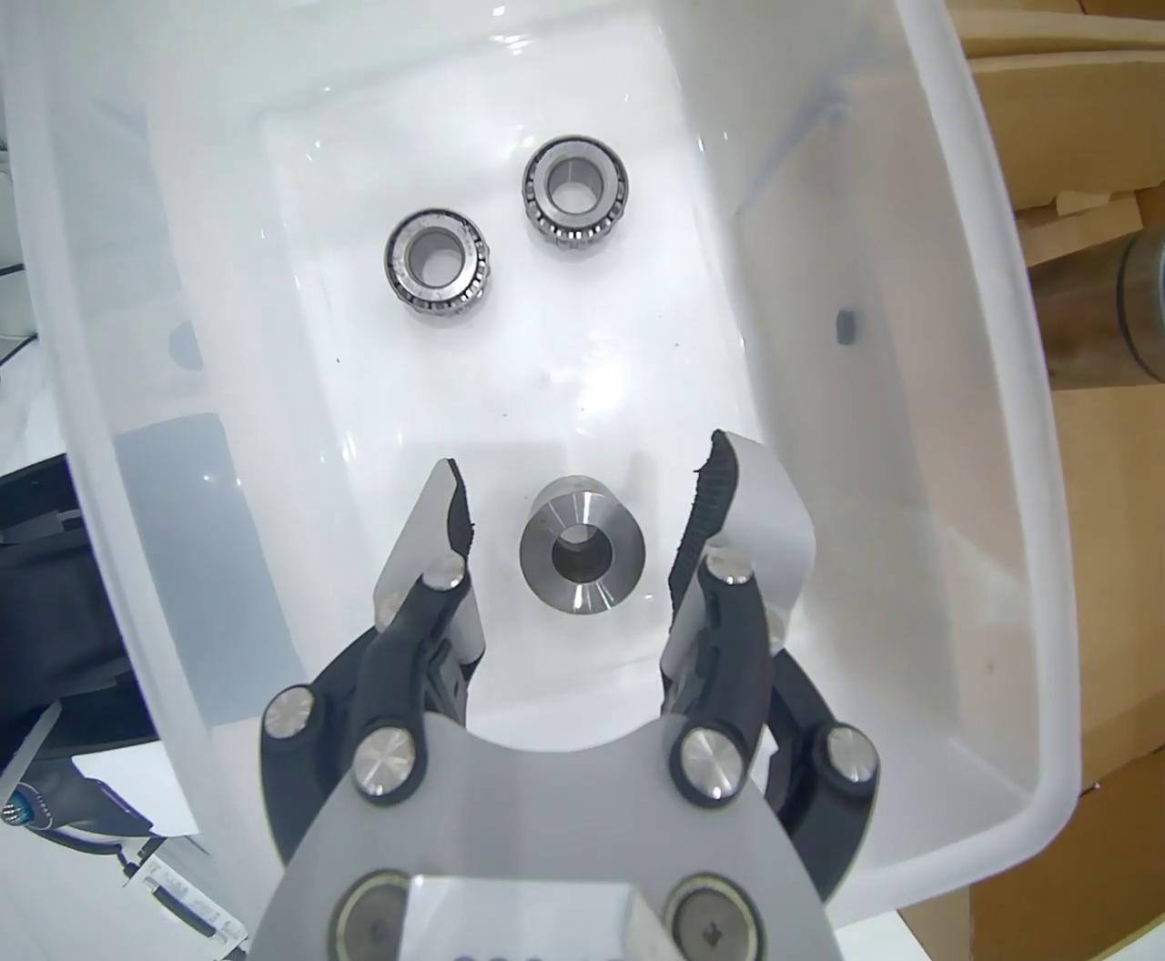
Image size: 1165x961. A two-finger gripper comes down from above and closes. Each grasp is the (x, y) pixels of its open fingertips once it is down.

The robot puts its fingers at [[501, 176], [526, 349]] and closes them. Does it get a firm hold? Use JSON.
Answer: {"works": false, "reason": "slips"}

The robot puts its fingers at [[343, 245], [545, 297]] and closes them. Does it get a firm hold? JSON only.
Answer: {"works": true}

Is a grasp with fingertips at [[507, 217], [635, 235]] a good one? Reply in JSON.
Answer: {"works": true}

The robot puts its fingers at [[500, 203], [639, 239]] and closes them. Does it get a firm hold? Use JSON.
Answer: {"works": true}

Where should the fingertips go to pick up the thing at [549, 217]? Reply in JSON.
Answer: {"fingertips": [[497, 199], [653, 204]]}

